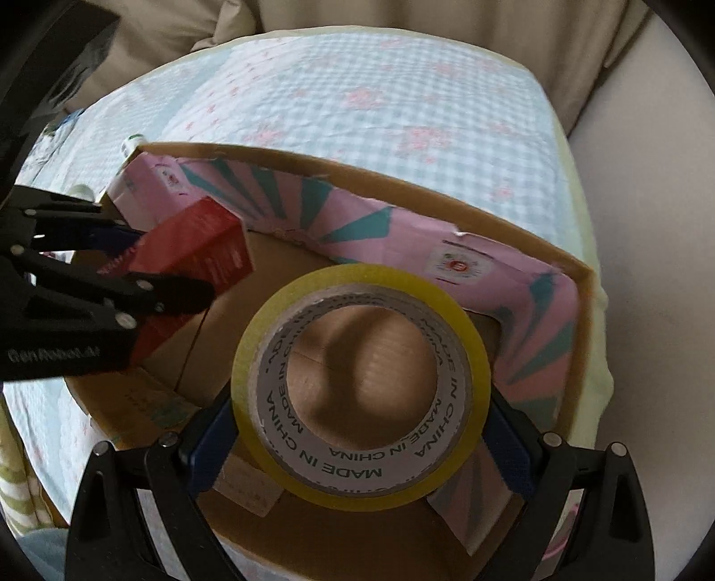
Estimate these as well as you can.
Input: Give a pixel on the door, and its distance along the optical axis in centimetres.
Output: I'd need a view that shows the door, and this one doesn't.
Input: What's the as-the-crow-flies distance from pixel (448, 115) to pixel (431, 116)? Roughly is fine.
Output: My estimate is 2 cm.
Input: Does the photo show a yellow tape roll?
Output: Yes
